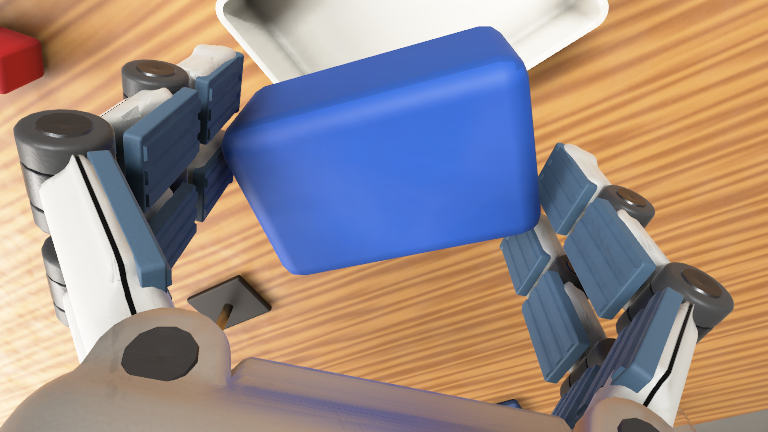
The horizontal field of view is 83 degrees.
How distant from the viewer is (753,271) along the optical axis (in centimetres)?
68.4

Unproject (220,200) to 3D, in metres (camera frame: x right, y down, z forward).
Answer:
(-0.241, -0.023, 0.644)

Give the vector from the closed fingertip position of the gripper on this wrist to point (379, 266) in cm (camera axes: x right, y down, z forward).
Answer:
(-0.9, 9.6, 55.9)

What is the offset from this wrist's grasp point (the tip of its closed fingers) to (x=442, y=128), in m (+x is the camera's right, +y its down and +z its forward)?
(0.015, -0.010, -0.024)

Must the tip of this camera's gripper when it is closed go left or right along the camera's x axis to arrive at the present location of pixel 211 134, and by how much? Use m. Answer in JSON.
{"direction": "left", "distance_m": 0.049}

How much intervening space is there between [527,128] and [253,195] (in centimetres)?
8.6

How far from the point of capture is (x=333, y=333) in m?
0.806

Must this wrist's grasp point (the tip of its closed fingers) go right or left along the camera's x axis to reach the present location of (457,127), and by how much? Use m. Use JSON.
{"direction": "right", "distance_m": 0.020}

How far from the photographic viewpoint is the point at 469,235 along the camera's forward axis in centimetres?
14.6

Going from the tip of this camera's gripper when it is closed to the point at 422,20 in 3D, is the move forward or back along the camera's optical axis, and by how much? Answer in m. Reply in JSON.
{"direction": "forward", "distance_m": 0.340}

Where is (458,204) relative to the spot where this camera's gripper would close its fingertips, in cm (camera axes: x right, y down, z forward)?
(2.2, 1.1, -0.9)

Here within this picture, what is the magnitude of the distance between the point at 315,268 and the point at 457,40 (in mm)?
91

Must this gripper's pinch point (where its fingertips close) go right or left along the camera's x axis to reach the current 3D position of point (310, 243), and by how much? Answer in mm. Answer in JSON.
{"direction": "left", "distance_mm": 26}

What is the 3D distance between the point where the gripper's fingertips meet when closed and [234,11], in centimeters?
38.6

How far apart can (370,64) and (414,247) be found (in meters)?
0.063

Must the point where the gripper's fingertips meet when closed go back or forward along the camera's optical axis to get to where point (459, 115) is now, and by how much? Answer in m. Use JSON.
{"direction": "back", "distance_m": 0.026}

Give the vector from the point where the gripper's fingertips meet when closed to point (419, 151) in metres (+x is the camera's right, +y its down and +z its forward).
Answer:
(0.009, -0.004, -0.019)

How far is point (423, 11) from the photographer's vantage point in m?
0.483

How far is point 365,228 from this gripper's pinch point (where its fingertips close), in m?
0.020

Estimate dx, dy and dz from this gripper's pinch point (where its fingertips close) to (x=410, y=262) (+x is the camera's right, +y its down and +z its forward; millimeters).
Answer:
(41, 89, 552)
